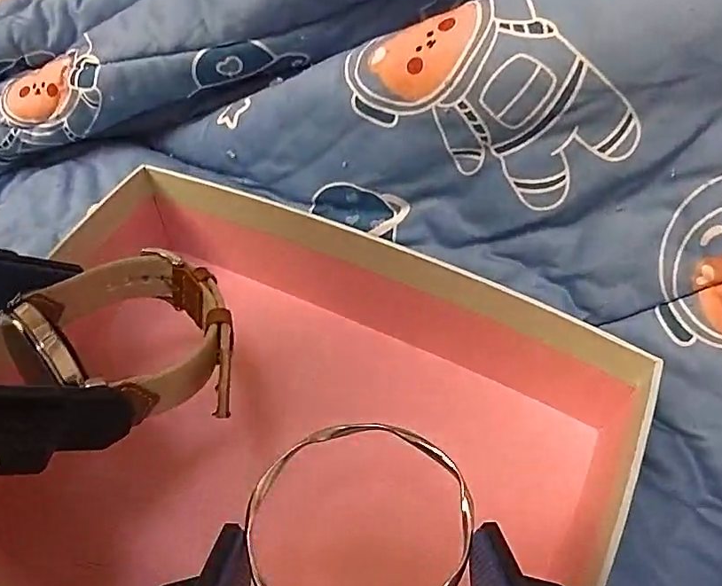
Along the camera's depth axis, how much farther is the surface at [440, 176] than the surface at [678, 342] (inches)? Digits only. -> 1.4
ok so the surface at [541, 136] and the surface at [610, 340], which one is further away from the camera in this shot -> surface at [541, 136]
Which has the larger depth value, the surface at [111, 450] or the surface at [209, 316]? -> surface at [111, 450]
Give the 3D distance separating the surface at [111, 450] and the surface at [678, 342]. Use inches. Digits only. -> 8.2
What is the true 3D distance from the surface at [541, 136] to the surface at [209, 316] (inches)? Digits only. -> 4.9
